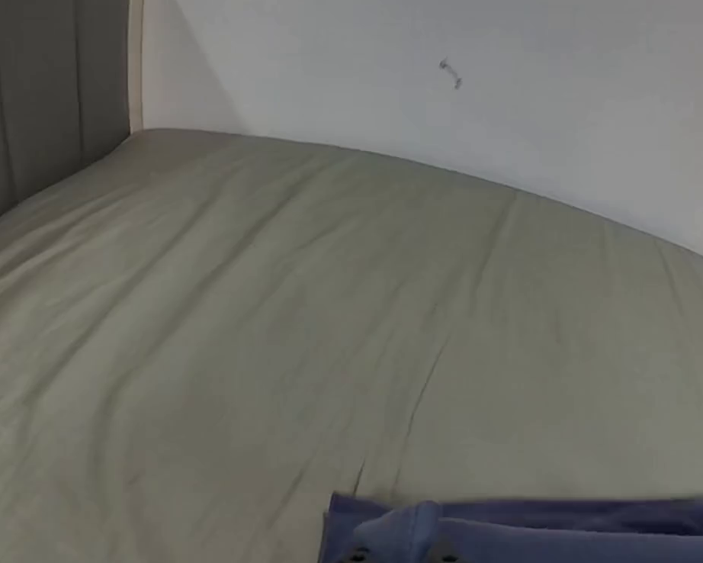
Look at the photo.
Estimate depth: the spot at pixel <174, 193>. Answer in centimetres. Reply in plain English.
That's 53 cm.
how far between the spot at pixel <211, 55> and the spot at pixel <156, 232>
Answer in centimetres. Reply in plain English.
About 46 cm, straight-line.
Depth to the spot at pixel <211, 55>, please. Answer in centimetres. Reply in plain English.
It's roughly 72 cm from the lens.
